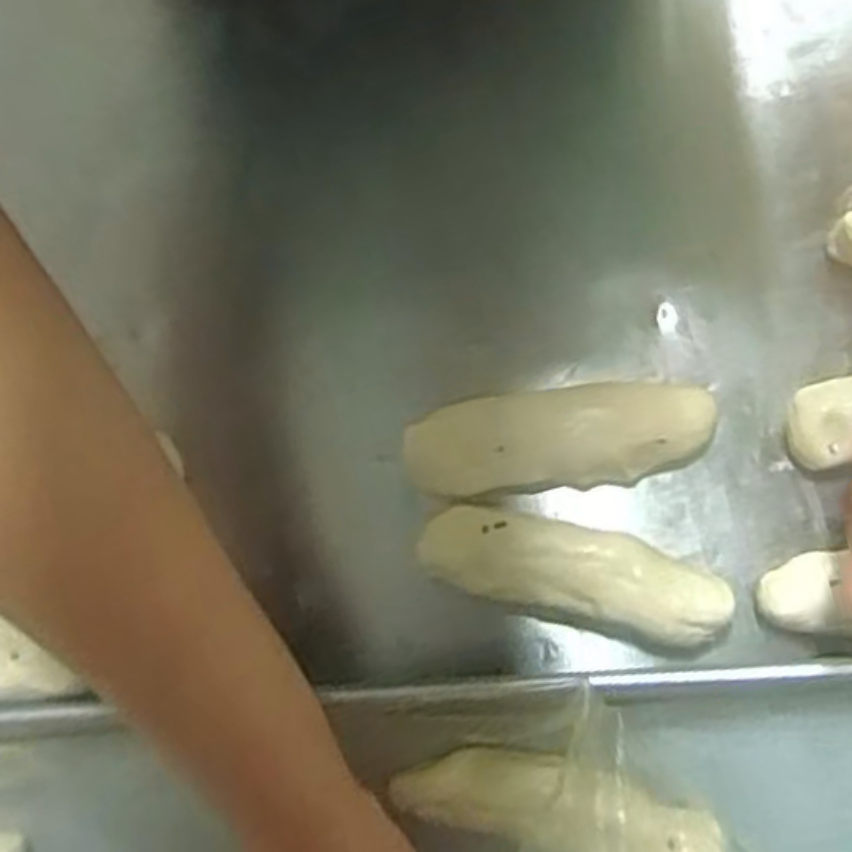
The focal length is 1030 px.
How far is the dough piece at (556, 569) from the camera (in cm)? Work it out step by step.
Edge pixels: (422, 533), (734, 617)
Physical span ≈ 13.1 cm
Span in the image = √((734 - 422)² + (617 - 533)²) = 323 px
Depth = focal length · physical span / span in the image = 1030 · 13.1 / 323 = 41.8 cm
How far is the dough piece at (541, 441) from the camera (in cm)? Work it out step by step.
Edge pixels: (402, 455), (716, 424)
Physical span ≈ 13.0 cm
Span in the image = √((716 - 402)² + (455 - 424)²) = 316 px
Depth = focal length · physical span / span in the image = 1030 · 13.0 / 316 = 42.4 cm
